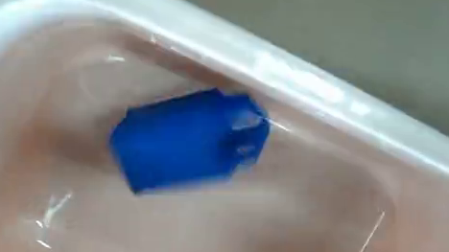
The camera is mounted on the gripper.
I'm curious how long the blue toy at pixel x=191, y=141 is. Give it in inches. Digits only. 4.4
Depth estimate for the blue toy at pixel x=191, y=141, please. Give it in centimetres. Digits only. 24.6
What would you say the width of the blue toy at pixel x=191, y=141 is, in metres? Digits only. 0.061
